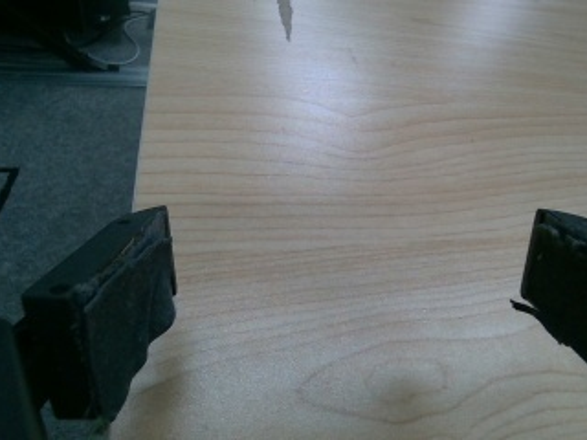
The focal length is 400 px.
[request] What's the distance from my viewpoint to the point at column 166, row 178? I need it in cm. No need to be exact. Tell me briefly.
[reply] Somewhere near 15 cm.
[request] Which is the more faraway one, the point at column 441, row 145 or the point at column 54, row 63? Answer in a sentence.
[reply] The farther one is the point at column 54, row 63.
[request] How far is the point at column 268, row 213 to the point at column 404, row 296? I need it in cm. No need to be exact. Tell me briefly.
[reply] Around 5 cm, point to point.
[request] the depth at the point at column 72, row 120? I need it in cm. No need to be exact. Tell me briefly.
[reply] Around 107 cm.
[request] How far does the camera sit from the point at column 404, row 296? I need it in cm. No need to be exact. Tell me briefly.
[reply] Maybe 13 cm.
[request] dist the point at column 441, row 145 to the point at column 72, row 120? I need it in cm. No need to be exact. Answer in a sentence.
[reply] I'd say 113 cm.
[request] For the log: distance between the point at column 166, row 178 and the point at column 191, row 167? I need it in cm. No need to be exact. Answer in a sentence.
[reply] It comes to 1 cm.
